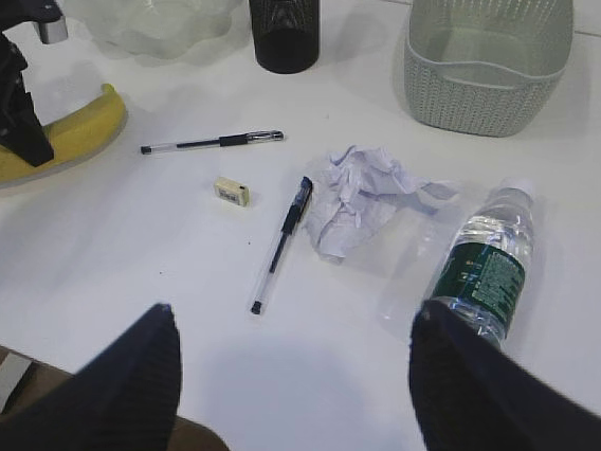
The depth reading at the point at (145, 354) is 0.094 m.
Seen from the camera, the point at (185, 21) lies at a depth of 0.615 m.
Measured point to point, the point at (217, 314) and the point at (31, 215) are 0.222 m apart.
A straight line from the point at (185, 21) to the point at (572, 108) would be 0.451 m long.
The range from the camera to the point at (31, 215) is 0.511 m.
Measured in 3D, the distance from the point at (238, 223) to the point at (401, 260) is 0.156 m.
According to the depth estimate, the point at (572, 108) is 0.565 m from the camera.
